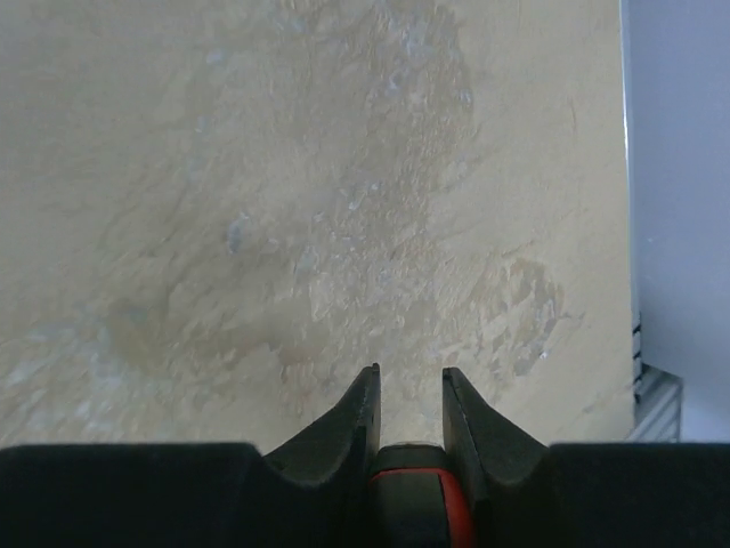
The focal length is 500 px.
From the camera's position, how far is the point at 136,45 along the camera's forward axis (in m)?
0.135

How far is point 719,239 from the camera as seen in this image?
30.7cm

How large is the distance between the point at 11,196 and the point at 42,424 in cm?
6.5

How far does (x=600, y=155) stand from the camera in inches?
10.21

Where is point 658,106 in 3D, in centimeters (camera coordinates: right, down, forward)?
(18.4, -10.5, 29.1)

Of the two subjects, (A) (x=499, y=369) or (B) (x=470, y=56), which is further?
(A) (x=499, y=369)

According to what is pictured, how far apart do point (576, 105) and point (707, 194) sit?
0.136 meters

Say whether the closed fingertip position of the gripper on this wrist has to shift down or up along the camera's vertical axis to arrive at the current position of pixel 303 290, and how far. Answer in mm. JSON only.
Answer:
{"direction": "up", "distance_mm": 22}

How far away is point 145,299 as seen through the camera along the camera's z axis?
0.156m

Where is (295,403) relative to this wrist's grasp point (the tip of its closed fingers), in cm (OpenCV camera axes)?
(-4.1, 2.2, 5.0)

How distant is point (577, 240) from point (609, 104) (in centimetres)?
7.4

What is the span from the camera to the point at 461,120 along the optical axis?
199mm

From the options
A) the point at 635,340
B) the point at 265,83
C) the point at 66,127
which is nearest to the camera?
the point at 66,127

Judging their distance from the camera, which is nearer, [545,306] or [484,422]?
[484,422]

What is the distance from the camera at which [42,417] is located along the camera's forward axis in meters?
0.150

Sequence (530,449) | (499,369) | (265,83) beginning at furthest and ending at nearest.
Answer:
(499,369) → (265,83) → (530,449)

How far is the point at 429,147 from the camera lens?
0.640 feet

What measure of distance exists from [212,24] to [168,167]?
0.041 metres

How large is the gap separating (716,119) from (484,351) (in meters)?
0.197

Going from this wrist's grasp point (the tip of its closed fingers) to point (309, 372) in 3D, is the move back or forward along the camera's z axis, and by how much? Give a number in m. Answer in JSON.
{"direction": "forward", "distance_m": 0.049}

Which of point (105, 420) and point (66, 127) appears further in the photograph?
point (105, 420)

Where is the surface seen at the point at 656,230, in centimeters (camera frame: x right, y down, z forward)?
(21.3, -3.2, 34.0)

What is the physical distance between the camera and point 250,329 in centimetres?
17.7

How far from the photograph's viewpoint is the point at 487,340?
252 mm

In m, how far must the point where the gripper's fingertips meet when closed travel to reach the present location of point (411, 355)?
0.078

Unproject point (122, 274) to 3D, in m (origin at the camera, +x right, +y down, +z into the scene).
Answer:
(-0.069, 0.000, 0.150)

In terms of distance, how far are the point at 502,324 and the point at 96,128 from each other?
19.5 centimetres
